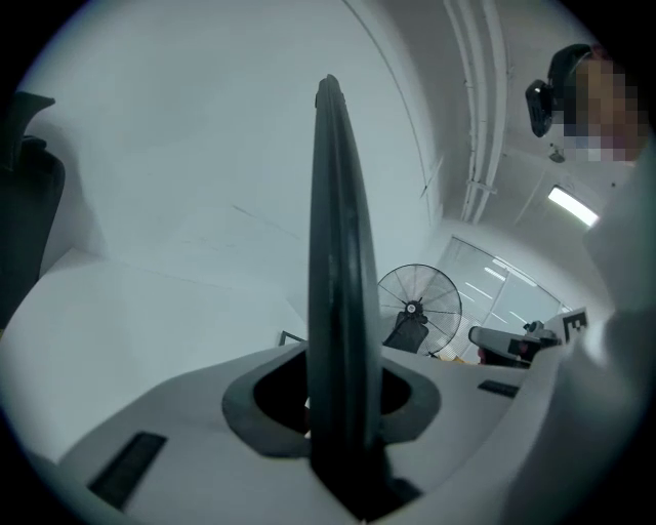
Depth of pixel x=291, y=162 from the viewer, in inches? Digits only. 18.6
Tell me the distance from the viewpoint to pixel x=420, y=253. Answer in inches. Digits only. 85.4
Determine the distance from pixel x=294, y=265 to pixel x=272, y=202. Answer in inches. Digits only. 12.2
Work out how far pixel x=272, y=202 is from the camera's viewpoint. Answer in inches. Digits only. 19.9
